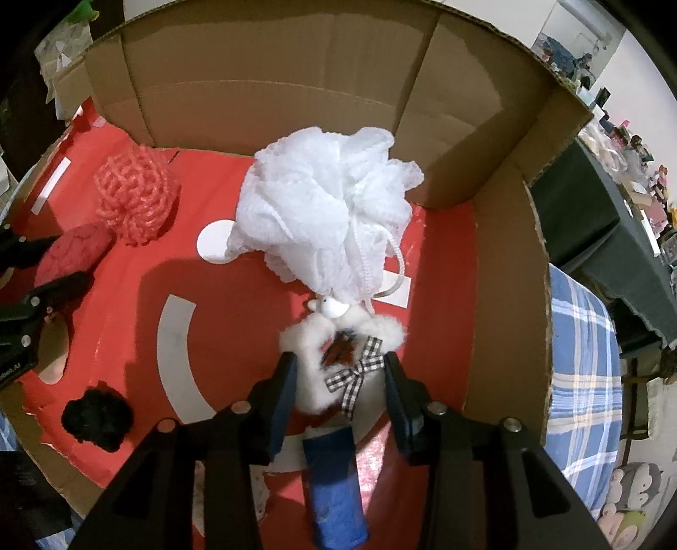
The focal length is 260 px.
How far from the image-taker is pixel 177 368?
116 millimetres

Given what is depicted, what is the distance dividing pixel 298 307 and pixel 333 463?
0.084 m

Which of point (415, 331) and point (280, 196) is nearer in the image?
point (280, 196)

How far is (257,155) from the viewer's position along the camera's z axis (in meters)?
0.119

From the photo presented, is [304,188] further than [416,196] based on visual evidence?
No

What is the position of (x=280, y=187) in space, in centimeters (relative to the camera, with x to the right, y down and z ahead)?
(-2.5, -4.5, 10.1)

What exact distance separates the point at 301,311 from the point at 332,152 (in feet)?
0.273

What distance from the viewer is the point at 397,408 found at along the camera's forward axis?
0.272 feet

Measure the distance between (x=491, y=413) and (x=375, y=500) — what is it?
0.079m

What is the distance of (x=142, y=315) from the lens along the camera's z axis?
0.400 ft

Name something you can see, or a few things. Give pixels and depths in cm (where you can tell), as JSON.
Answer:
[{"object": "white mesh bath puff", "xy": [322, 211]}, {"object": "black fuzzy ball", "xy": [97, 417]}, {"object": "red pouch", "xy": [72, 254]}, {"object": "box walls", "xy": [275, 84], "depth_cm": 11.5}, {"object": "checked bow", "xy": [358, 371], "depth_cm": 10.9}, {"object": "blue checked cloth", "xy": [584, 381]}]

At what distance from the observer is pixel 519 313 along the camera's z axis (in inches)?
3.54

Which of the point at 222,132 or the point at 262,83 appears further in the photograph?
the point at 222,132

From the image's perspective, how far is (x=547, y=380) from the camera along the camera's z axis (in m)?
0.064

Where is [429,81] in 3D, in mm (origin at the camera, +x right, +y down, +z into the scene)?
(46, -109, 94)

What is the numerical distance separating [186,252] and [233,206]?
4.4 centimetres

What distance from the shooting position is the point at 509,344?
3.57 inches

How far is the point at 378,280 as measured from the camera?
0.125m
